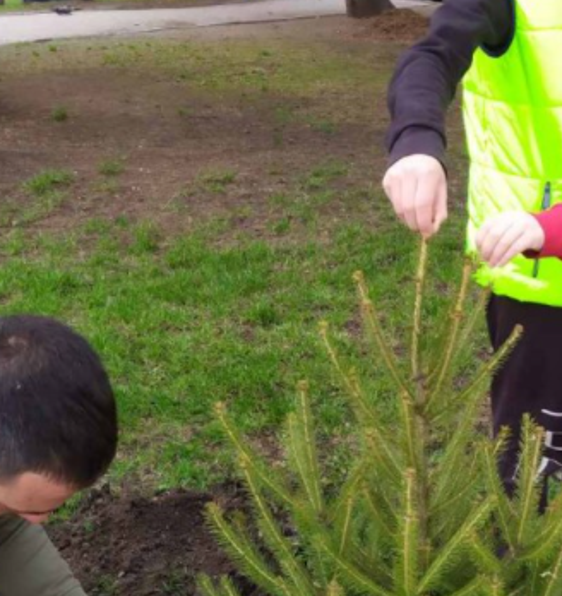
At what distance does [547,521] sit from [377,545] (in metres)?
0.32

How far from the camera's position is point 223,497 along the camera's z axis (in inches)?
139

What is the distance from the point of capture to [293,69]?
12.7 m

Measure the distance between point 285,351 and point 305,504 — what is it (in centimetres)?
258

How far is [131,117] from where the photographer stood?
9885 millimetres

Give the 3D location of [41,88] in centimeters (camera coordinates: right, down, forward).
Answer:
(-237, -209, 1134)

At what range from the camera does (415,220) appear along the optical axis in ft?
5.78

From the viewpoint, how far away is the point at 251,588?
3.03m

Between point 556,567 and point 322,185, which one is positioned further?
point 322,185

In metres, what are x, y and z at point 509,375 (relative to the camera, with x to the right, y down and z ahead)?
(0.53, 0.18, 2.53)

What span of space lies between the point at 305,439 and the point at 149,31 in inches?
637

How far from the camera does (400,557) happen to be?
73.8 inches

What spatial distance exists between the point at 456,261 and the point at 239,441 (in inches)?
152

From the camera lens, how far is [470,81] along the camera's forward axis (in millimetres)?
2452

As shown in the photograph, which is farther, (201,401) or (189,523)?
(201,401)

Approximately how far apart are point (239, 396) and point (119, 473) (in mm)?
671

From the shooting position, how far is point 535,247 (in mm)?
1767

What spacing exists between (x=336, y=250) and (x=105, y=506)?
2.82 metres

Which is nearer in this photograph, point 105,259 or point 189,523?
point 189,523

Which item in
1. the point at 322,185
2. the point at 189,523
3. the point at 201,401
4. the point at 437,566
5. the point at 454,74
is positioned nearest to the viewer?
the point at 437,566

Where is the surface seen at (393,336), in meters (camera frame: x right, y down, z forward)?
(0.49, 0.17, 4.85)

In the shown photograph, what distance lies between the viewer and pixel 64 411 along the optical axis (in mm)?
1734

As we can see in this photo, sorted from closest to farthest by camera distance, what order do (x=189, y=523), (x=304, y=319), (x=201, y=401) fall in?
1. (x=189, y=523)
2. (x=201, y=401)
3. (x=304, y=319)
